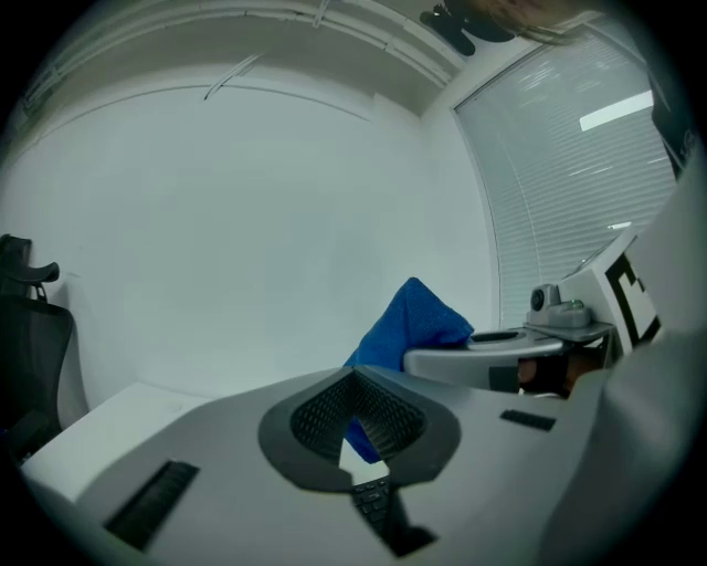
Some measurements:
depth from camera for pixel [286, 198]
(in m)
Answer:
0.485m
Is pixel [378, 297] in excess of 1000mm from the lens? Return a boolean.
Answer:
False
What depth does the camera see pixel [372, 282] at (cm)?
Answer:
59.7cm
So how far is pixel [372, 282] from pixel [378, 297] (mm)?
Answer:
60mm
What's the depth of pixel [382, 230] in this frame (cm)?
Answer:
64.3cm
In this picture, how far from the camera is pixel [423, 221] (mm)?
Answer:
767mm
